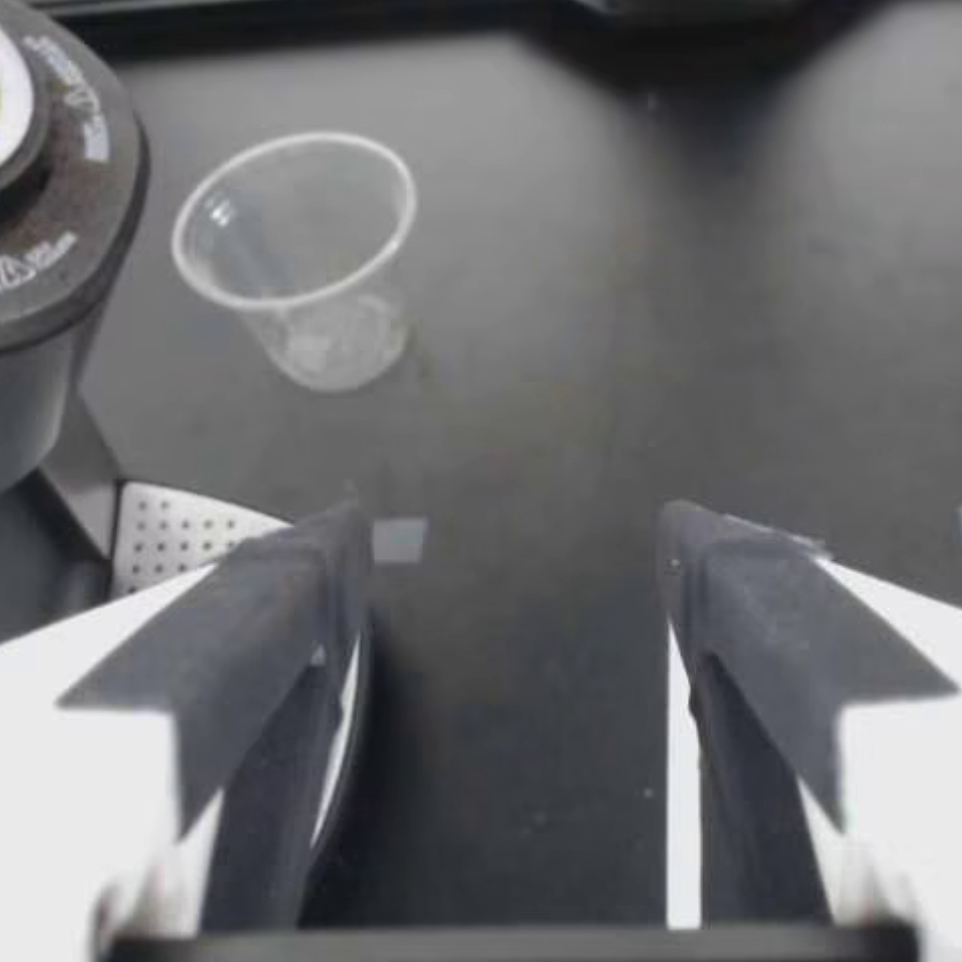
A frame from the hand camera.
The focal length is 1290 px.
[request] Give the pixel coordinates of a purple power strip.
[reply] No purple power strip in view, so I can't say.
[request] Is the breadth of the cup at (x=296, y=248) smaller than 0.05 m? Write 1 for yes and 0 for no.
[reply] 0
